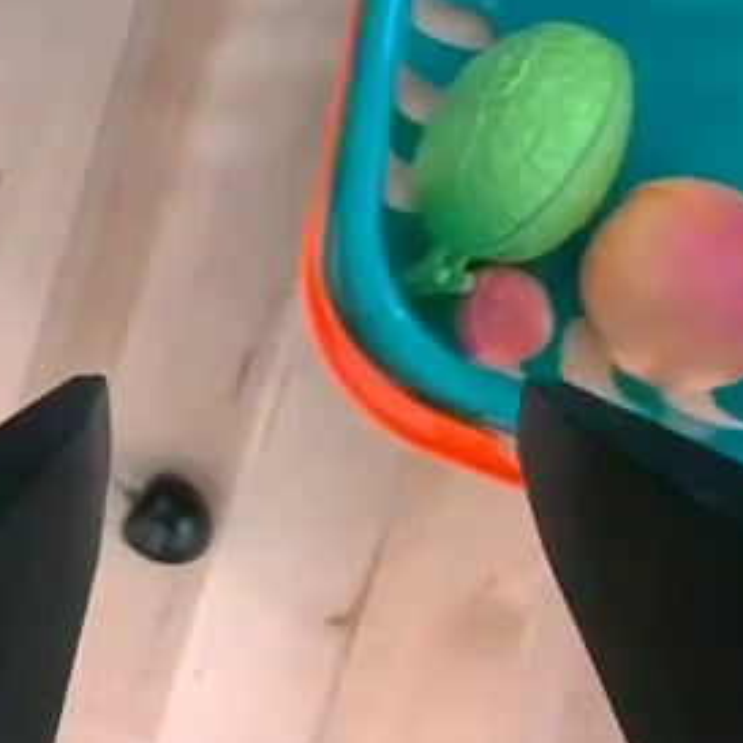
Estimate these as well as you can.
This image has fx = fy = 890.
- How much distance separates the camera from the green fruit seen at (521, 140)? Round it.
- ~22 centimetres
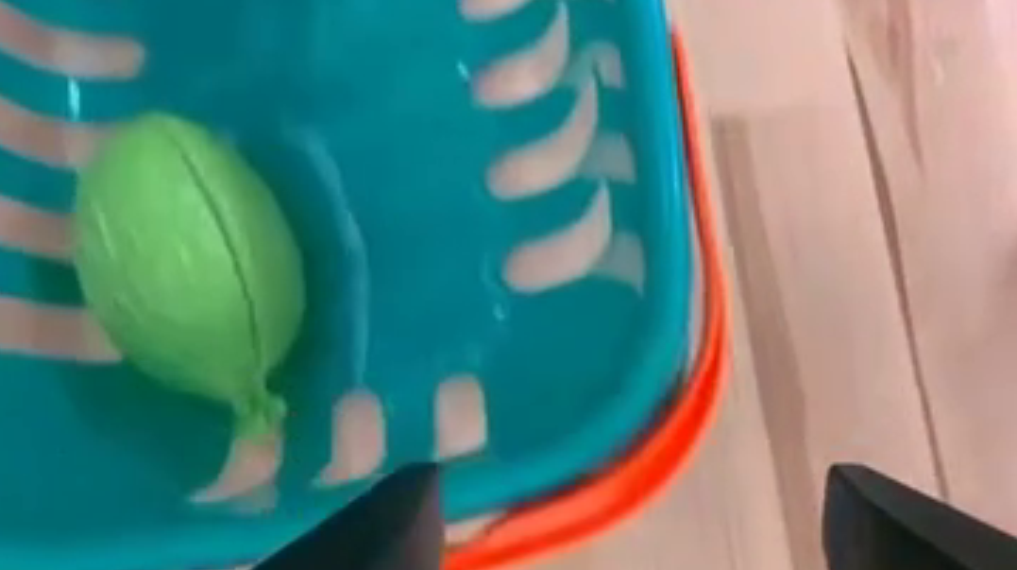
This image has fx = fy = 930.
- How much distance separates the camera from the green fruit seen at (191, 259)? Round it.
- ~20 centimetres
